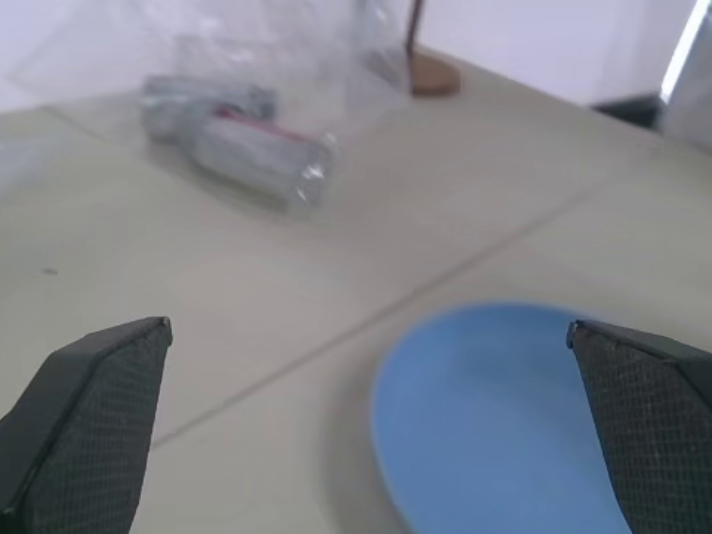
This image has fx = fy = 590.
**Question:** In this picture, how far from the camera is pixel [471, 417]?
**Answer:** 28.3 cm.

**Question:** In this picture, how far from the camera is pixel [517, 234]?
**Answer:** 45.9 cm.

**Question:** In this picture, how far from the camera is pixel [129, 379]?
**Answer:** 8.0 cm.

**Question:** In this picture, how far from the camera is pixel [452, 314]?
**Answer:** 32.5 cm.

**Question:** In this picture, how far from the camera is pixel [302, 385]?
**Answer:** 29.3 cm.

